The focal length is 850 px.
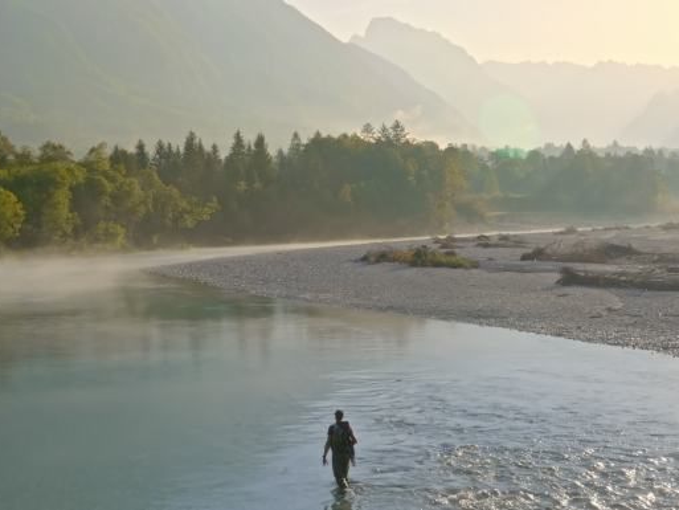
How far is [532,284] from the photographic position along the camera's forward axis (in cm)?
6275

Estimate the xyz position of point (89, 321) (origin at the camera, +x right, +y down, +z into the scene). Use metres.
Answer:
(-14.86, 3.94, 50.11)

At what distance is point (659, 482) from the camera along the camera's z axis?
2109cm

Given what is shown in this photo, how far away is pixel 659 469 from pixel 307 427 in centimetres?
1009

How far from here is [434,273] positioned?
71255mm

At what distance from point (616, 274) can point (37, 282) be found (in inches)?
1945

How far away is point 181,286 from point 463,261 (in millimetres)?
24754

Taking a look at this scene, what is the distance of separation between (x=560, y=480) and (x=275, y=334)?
2477 centimetres

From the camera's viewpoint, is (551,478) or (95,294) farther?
(95,294)

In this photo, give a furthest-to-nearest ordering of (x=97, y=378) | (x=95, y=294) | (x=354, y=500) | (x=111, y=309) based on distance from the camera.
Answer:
1. (x=95, y=294)
2. (x=111, y=309)
3. (x=97, y=378)
4. (x=354, y=500)

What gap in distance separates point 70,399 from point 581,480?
17779 mm

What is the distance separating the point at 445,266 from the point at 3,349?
43.8 m

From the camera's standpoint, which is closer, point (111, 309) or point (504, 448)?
point (504, 448)

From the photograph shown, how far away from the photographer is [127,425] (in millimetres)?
26595

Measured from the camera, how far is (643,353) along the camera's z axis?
37.5 m

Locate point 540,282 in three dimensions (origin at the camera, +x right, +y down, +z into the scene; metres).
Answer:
(14.68, 2.03, 63.32)

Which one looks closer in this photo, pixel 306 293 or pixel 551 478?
pixel 551 478

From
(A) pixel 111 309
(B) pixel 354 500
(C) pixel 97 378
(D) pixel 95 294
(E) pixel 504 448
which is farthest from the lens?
(D) pixel 95 294

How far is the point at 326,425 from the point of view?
26.7 metres

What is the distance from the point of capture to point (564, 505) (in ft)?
64.9

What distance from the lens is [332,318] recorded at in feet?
166

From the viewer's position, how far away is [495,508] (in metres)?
19.6

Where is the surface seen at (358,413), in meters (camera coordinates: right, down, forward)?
(0.60, 5.18, 27.93)
